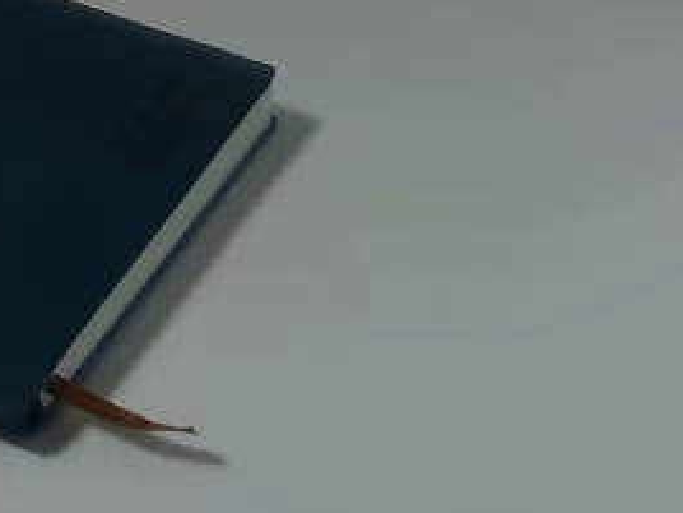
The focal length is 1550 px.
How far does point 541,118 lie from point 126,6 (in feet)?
0.525

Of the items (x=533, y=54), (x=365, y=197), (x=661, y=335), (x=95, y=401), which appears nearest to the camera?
(x=95, y=401)

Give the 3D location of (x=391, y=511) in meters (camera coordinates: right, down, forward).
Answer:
(0.014, 0.072, 0.431)

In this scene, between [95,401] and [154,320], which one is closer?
[95,401]

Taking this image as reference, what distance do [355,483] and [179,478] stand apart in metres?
0.050

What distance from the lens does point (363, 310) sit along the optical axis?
0.483 meters

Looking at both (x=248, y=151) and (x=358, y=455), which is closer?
(x=358, y=455)

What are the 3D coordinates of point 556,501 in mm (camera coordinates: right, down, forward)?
(61, 69, 434)

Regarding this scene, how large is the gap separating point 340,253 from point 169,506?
0.359 feet

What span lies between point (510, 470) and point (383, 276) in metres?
0.084

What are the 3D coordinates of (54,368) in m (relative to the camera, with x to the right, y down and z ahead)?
(-0.082, 0.032, 0.446)

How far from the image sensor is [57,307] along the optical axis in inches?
18.09

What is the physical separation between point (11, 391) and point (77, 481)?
31 mm

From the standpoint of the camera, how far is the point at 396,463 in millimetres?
442

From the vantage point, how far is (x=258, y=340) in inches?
18.68

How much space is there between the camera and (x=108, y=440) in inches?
17.61

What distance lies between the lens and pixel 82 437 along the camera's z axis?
44.8 centimetres

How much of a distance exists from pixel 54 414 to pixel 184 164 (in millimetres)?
95

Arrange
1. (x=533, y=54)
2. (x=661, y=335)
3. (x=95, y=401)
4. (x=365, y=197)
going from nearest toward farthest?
(x=95, y=401) < (x=661, y=335) < (x=365, y=197) < (x=533, y=54)

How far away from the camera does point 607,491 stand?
43.7cm

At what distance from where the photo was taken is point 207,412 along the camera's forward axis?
455 mm

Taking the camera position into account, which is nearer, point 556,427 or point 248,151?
point 556,427

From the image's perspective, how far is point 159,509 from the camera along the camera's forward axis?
43.1 centimetres
